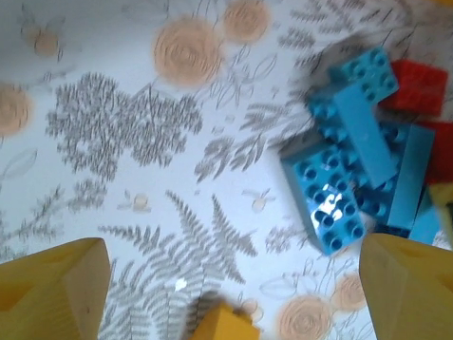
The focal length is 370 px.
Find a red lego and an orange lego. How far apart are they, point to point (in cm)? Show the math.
Red lego: at (424, 83), depth ≈ 24.1 cm
Orange lego: at (222, 326), depth ≈ 21.4 cm
Difference in the image plane ≈ 19.5 cm
Depth difference = 24.1 - 21.4 = 2.7 cm
Distance = √(difference in the image plane² + depth difference²) = √(19.5² + 2.7²) = 19.7 cm
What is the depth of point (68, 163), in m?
0.206
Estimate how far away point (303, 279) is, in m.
0.247
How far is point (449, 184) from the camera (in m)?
0.213
